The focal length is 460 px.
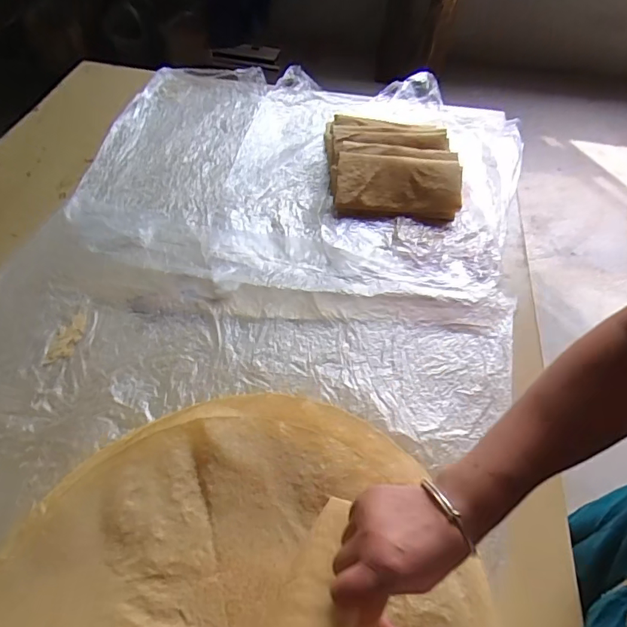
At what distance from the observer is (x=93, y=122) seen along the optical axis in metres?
1.155

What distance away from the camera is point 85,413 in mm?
669

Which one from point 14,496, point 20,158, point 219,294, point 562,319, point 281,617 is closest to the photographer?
point 281,617

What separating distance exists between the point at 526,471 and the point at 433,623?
0.230 m

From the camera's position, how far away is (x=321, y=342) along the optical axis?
0.769 m

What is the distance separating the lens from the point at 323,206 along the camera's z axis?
989mm

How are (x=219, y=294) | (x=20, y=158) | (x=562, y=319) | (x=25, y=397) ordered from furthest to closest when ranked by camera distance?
1. (x=562, y=319)
2. (x=20, y=158)
3. (x=219, y=294)
4. (x=25, y=397)

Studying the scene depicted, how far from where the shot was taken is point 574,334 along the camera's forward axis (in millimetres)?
1696

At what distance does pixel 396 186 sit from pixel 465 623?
2.460 feet

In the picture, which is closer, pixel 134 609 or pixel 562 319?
pixel 134 609

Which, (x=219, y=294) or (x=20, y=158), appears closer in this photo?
(x=219, y=294)

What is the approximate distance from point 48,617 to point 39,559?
0.060m

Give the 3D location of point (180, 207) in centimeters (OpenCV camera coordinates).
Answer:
(-28.4, -22.7, 97.9)

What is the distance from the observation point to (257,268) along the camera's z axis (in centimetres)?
84.7

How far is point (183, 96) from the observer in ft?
4.127

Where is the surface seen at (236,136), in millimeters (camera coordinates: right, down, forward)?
(-192, -443, 1146)

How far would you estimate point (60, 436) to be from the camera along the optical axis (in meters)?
0.649

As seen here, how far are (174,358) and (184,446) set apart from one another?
7.68 inches

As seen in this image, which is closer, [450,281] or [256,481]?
[256,481]

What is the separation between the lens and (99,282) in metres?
0.830

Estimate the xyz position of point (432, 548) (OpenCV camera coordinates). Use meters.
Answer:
(0.093, 0.184, 0.358)

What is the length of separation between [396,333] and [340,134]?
51.1cm

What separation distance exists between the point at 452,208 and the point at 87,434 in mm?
789
